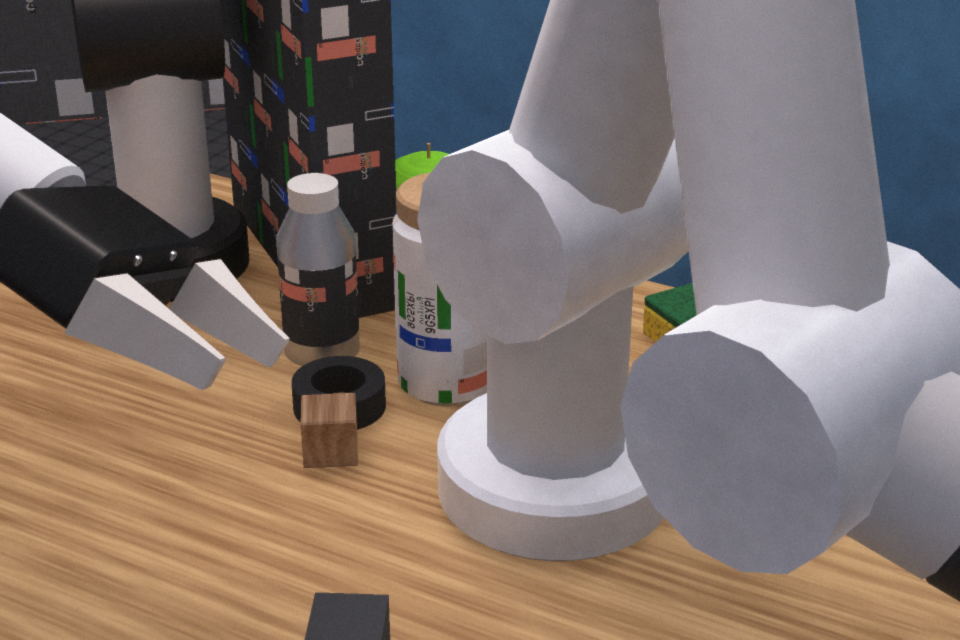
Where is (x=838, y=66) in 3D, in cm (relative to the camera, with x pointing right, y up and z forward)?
(13.1, 9.3, 56.6)

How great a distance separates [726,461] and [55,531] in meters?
0.405

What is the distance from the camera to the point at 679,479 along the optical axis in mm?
576

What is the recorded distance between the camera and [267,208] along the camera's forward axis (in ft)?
3.480

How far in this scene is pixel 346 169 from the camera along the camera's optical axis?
953mm

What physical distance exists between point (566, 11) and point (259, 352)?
20.6cm

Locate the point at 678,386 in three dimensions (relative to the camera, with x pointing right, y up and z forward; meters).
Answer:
(0.072, -0.024, 0.559)

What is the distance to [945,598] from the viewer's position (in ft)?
2.498

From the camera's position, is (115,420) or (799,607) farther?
(115,420)

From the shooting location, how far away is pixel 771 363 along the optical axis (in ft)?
1.720

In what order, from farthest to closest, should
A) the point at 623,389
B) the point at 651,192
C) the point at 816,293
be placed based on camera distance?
the point at 623,389 > the point at 651,192 > the point at 816,293

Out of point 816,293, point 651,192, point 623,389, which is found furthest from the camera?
point 623,389

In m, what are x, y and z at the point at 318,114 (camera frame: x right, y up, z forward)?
(-0.097, 0.123, 0.928)

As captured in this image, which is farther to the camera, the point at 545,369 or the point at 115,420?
the point at 115,420

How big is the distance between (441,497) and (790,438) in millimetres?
319

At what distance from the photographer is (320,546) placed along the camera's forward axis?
0.798 meters

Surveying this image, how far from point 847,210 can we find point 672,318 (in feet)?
1.299

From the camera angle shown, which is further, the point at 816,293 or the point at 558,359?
the point at 558,359

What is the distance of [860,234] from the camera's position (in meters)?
0.562

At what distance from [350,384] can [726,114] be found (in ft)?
1.351

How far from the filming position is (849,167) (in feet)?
1.847

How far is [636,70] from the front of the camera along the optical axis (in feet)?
2.152

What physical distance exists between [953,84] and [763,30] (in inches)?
28.45
